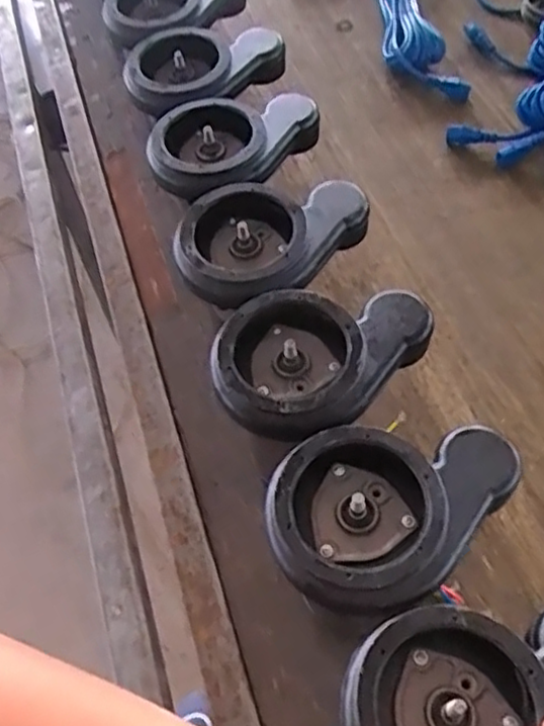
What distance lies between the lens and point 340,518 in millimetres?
454

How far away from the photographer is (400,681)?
400 mm

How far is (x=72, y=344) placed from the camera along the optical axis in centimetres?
73.2

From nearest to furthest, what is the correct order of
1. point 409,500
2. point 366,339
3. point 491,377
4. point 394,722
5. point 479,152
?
point 394,722, point 409,500, point 366,339, point 491,377, point 479,152

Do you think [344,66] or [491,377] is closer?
[491,377]

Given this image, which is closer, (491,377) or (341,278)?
(491,377)

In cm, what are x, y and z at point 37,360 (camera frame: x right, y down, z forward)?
(-56.4, -0.6, 162.3)

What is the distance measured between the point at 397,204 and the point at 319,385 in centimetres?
43.3

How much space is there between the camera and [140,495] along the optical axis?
5.459 ft

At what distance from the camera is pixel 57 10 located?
44.70 inches

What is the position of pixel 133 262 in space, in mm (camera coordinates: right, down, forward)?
(-169, -123, 824)

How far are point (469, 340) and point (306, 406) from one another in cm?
32.4

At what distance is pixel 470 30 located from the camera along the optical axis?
1058 mm

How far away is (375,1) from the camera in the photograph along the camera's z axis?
3.646 ft

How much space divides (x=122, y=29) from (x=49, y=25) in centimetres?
38.9

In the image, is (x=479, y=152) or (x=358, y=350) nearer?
(x=358, y=350)

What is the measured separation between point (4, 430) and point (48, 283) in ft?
3.542

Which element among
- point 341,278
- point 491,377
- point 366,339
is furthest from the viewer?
point 341,278

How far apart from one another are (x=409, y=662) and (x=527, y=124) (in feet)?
2.472

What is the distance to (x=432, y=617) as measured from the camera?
39.8 cm

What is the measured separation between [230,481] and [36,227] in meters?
0.404

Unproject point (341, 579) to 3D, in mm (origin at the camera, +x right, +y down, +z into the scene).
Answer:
(42, 132, 411)

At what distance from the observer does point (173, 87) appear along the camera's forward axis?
71.2cm
